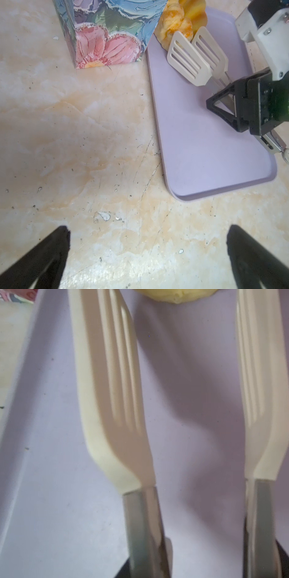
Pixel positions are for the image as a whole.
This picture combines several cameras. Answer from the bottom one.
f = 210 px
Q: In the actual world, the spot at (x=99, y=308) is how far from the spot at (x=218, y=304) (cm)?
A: 7.2 cm.
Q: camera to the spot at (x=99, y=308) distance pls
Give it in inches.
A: 2.9 in.
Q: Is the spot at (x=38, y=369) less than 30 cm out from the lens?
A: Yes.
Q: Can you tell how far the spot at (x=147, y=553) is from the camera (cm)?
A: 6.4 cm.
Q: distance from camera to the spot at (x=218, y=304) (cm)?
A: 10.9 cm.
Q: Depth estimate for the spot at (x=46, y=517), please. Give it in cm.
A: 14.3 cm.
